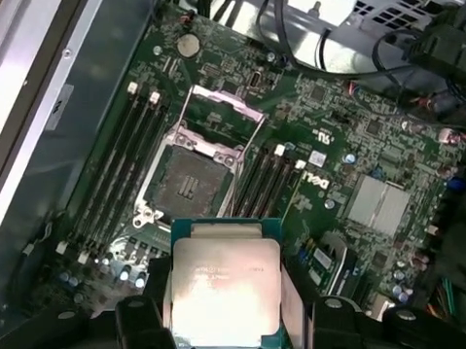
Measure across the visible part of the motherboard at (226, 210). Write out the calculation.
Real size: about 30.8 cm
Edges: (91, 153), (413, 289)
Size in the image = sqrt((413 - 91)^2 + (289 - 153)^2) = 350 px
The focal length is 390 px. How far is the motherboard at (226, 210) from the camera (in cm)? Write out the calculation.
Distance from the camera = focal length * real size / size in the image = 390 * 30.8 / 350 = 34.3 cm
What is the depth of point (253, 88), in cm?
34.4
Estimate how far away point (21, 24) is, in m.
0.365
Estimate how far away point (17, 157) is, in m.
0.191
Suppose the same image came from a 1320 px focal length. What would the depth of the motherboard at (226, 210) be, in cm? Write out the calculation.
Distance from the camera = focal length * real size / size in the image = 1320 * 30.8 / 350 = 116.2 cm
